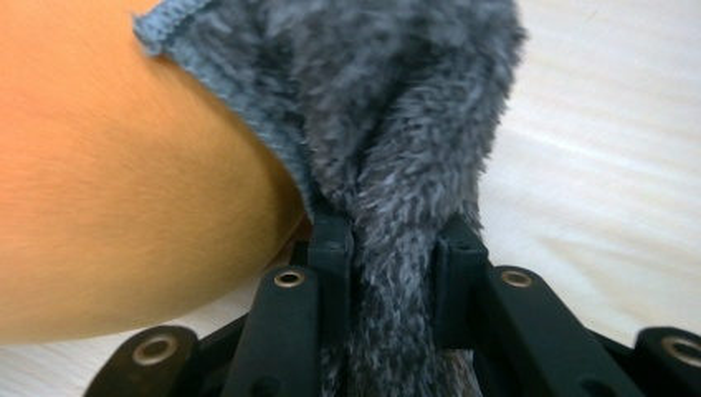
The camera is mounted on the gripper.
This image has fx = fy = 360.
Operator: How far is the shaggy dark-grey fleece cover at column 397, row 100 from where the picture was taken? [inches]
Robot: 3.1in
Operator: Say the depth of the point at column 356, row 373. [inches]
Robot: 3.1in
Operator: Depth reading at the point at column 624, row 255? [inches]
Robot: 5.6in
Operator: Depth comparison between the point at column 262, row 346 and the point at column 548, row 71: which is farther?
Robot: the point at column 548, row 71
